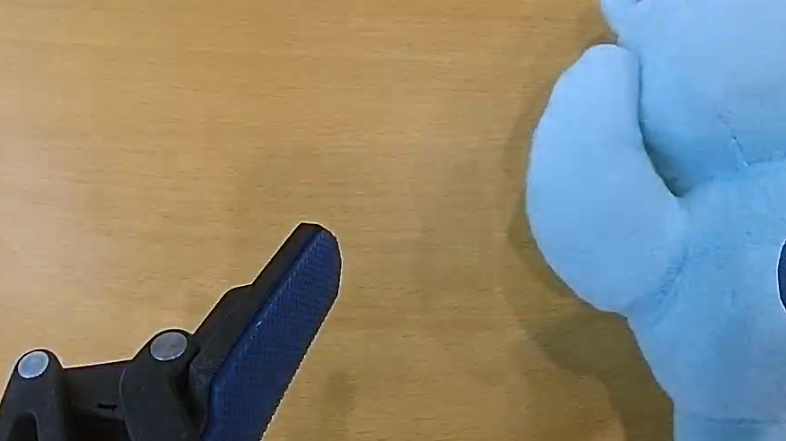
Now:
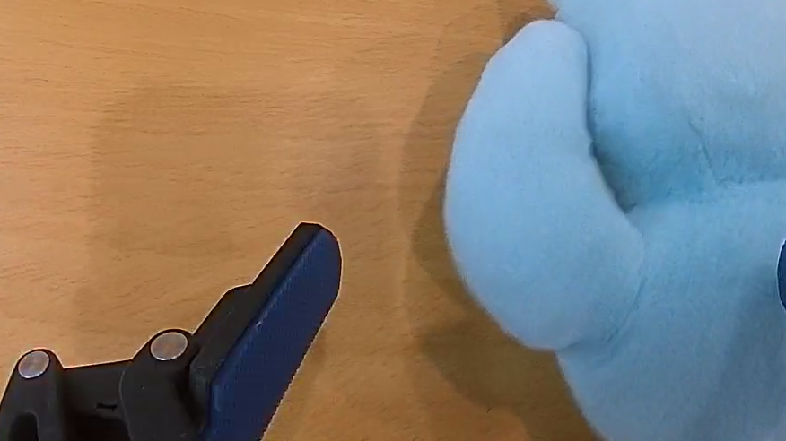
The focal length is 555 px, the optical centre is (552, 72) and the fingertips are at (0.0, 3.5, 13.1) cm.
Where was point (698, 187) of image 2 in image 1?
[734, 169]
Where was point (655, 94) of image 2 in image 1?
[690, 95]
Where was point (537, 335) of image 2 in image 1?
[602, 301]
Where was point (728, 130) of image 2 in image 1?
[753, 118]
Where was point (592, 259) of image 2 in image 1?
[644, 237]
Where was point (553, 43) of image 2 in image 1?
[606, 62]
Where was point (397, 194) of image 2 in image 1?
[495, 197]
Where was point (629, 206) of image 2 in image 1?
[681, 191]
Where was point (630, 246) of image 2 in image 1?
[675, 224]
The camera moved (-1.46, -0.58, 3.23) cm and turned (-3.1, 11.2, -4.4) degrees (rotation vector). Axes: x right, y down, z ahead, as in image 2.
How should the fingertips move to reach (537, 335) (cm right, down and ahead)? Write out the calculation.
Same point in image 1: (602, 301)
Lens distortion: too large to triangulate
Depth ~ 11.2 cm
Right of the camera ~ -0.3 cm
Down from the camera ~ 5.8 cm
Offset = (right, down, depth) - fingertips = (-0.3, 5.8, 11.2) - (0.0, 3.5, 13.1) = (-0.3, 2.3, -1.9) cm
Between the fingers? maybe
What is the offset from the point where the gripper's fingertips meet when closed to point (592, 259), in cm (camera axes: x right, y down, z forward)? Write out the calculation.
Same point in image 1: (644, 237)
Lens distortion: small
With the camera's turn undone = (644, 237) rotated by (3.1, -11.2, 4.4) degrees = (523, 205)
Shift in x = 523 - 592 = -69 px
Pixels from centre = 523 - 552 = -29 px
Depth = (focal length * move right - pixels from centre * move ahead) / shift = (555 * (-1.46) - (-29) * 3.23) / (-69) = (-810.3 - (-93.67)) / (-69) = -716.63 / (-69) = 10.4 cm
Right of the camera ~ 0.8 cm
Down from the camera ~ 3.7 cm
Offset = (right, down, depth) - fingertips = (0.8, 3.7, 10.4) - (0.0, 3.5, 13.1) = (0.8, 0.2, -2.7) cm
Between the fingers? maybe
